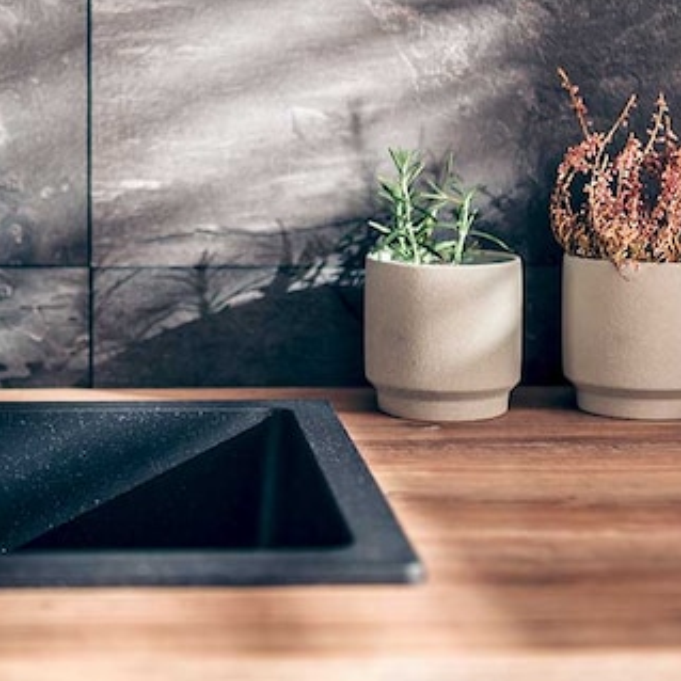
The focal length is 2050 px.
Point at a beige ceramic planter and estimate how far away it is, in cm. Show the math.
Position in the image: (445, 338)
Endpoints: (402, 417), (492, 252)
Size in the image = sqrt((492 - 402)**2 + (417 - 252)**2) = 188 px
Physical size ~ 13.1 cm
Distance = focal length * physical size / size in the image = 2050 * 13.1 / 188 = 142.8 cm
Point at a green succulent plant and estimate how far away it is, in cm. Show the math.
Position in the image: (428, 214)
Endpoints: (376, 176), (509, 250)
Size in the image = sqrt((509 - 376)**2 + (250 - 176)**2) = 152 px
Physical size ~ 11.2 cm
Distance = focal length * physical size / size in the image = 2050 * 11.2 / 152 = 151.1 cm
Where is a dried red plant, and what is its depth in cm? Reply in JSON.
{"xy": [654, 188], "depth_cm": 155.6}
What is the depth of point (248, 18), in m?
1.541
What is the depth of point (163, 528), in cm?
144.1
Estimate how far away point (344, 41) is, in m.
1.545
